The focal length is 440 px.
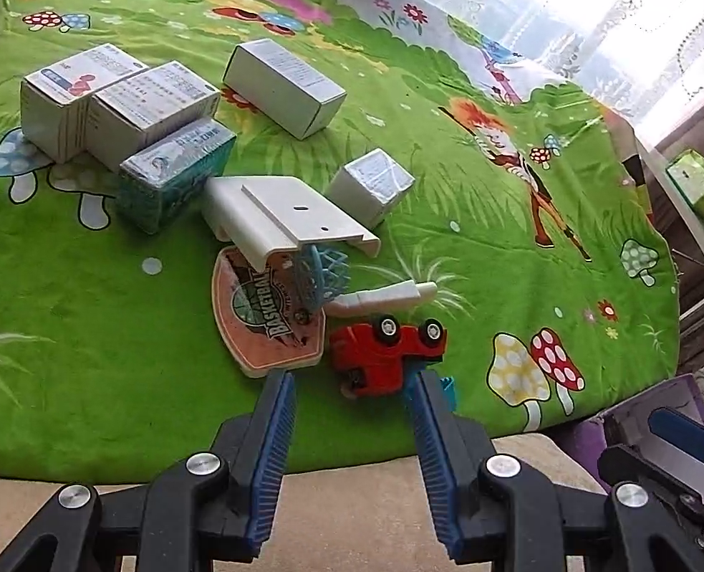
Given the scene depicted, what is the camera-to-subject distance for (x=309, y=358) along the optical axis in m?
0.191

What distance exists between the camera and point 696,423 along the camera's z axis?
193 mm

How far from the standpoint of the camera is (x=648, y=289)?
0.471 metres

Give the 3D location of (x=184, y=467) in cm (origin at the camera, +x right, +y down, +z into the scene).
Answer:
(-3.2, 3.6, 7.6)

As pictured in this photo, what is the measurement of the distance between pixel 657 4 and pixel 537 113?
45.5 cm

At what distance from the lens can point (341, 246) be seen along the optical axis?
26.7cm

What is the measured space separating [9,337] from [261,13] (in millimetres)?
437

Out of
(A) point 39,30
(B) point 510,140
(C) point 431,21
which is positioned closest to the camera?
(A) point 39,30

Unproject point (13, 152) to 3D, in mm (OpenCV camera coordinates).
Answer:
(-185, -70, 181)

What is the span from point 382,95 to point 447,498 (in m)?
0.417

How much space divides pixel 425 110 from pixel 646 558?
18.59 inches

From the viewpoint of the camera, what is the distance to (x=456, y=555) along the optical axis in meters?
0.067

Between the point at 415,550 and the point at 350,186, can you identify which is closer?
the point at 415,550

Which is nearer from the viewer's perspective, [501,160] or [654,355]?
[654,355]

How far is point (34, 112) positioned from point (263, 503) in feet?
0.723

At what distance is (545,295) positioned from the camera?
0.354 meters

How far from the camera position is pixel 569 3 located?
0.615 metres

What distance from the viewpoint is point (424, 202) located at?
340 millimetres

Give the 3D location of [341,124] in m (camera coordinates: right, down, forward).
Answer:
(-0.009, -0.134, 0.350)

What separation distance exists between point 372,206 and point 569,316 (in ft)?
0.734

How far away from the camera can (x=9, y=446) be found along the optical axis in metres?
0.120

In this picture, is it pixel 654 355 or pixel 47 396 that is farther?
pixel 654 355

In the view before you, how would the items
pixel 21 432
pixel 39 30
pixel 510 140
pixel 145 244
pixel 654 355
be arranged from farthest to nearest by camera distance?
pixel 510 140 → pixel 654 355 → pixel 39 30 → pixel 145 244 → pixel 21 432
